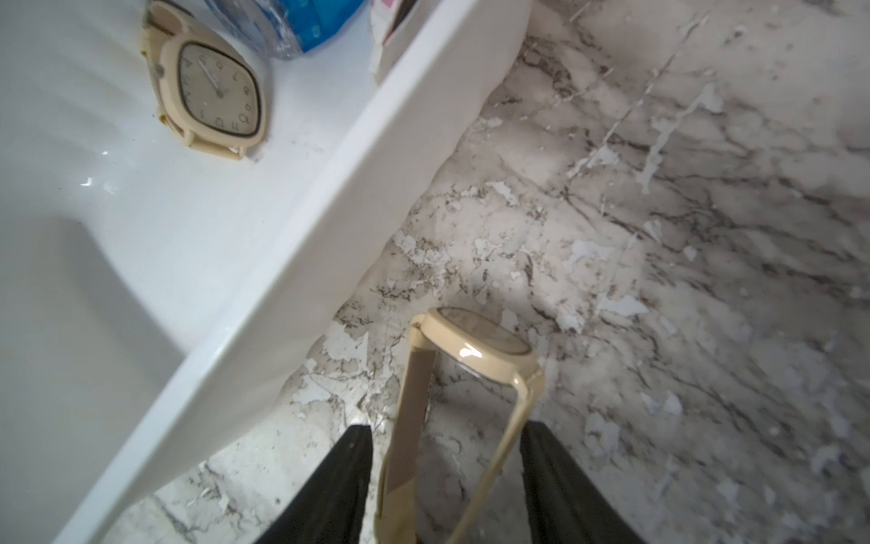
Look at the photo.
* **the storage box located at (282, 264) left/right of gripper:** Left.
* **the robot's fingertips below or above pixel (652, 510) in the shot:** Above.
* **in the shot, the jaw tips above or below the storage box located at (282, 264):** Below.
